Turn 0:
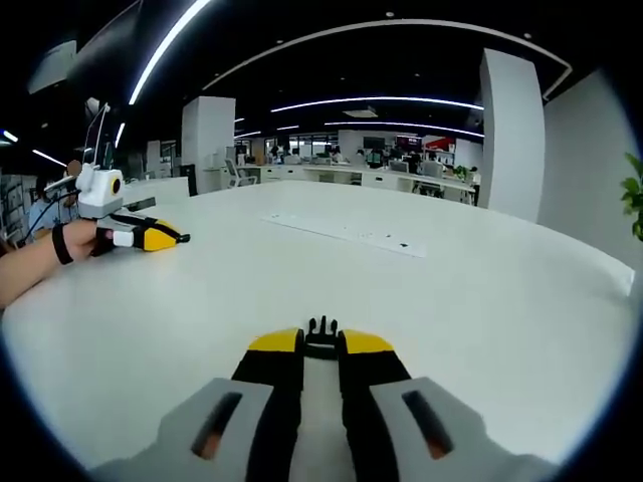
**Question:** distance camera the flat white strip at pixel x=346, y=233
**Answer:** Around 34.2 centimetres.

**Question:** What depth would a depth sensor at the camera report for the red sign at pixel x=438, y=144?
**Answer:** Around 444.2 centimetres.

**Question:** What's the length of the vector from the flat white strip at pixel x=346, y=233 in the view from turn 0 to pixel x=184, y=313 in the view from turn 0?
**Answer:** Around 26.4 centimetres.

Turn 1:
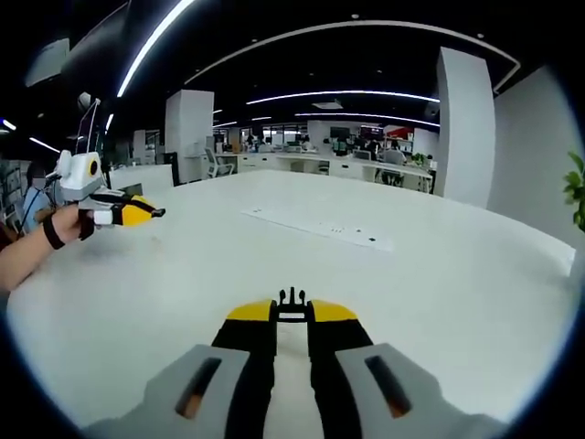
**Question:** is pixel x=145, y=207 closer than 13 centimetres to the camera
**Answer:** No.

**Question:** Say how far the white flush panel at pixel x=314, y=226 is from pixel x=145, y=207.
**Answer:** Around 29.3 centimetres.

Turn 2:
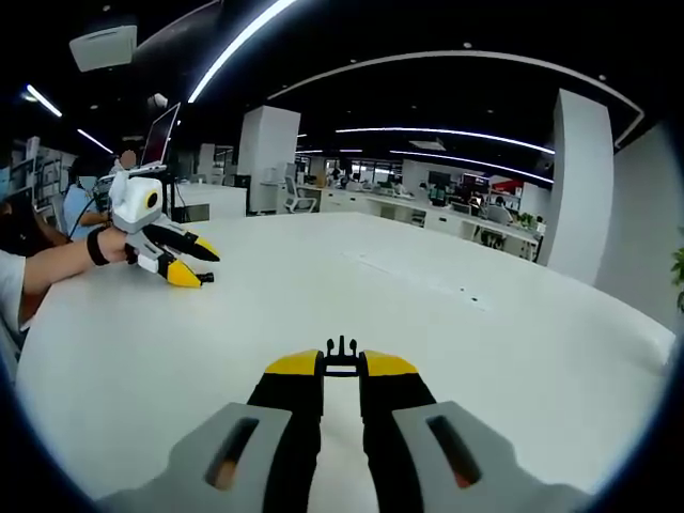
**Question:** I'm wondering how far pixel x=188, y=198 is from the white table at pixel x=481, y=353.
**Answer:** Around 205.5 centimetres.

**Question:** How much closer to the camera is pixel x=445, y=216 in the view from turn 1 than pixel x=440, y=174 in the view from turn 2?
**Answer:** 396.7 centimetres.

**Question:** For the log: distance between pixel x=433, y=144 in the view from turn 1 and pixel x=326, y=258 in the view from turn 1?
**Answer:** Around 580.2 centimetres.

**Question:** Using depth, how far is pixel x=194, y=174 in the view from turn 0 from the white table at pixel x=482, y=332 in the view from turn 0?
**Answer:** Around 487.9 centimetres.

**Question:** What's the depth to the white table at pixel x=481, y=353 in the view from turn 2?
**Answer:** Around 18.7 centimetres.

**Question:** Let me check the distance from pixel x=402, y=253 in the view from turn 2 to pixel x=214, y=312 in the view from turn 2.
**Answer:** Around 40.6 centimetres.

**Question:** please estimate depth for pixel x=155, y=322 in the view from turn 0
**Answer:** Around 11.9 centimetres.

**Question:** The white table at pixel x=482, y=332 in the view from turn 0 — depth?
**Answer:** Around 12.4 centimetres.

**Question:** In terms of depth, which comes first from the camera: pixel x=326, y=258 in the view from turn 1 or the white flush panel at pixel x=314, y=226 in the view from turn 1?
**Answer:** Pixel x=326, y=258 in the view from turn 1.

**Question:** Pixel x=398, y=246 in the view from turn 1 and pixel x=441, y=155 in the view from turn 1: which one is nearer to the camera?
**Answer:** Pixel x=398, y=246 in the view from turn 1.

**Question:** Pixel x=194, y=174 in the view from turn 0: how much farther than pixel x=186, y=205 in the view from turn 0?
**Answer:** Around 325.5 centimetres.

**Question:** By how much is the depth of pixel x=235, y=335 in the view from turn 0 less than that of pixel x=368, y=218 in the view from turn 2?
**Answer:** 84.1 centimetres.

